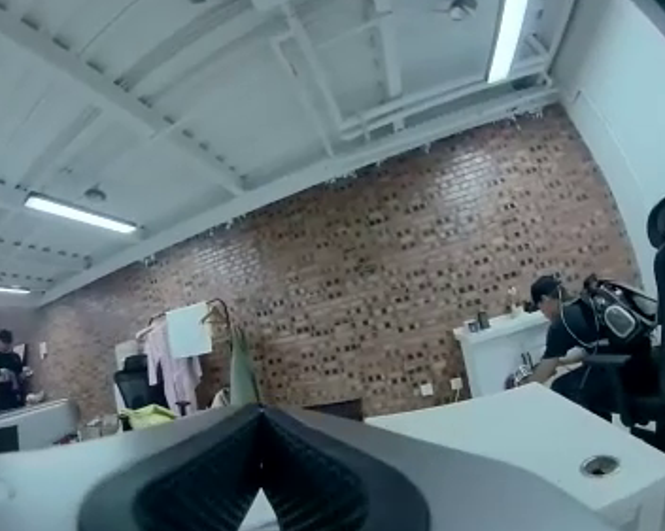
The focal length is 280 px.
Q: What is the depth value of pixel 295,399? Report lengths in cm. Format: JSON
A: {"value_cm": 251.6}
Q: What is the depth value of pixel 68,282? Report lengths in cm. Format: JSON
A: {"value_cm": 362.2}
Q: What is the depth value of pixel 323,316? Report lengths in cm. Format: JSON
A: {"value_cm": 257.2}
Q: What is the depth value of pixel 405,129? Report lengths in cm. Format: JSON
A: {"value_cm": 260.7}
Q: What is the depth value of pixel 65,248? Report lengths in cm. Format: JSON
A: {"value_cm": 306.5}
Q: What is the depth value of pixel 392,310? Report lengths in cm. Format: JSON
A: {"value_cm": 244.8}
